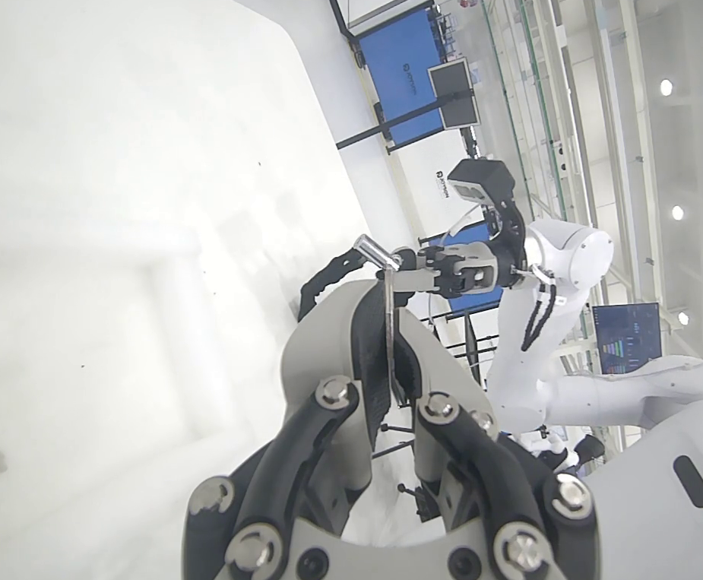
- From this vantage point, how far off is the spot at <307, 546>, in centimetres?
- 6.1 cm.
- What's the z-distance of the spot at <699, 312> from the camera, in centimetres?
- 429.6 cm.
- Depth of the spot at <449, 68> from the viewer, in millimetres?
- 2317 mm.
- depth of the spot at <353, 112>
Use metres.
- 3.727 m.
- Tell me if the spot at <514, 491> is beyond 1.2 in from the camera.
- Yes.
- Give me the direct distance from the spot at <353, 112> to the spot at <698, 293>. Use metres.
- 4.969 m.
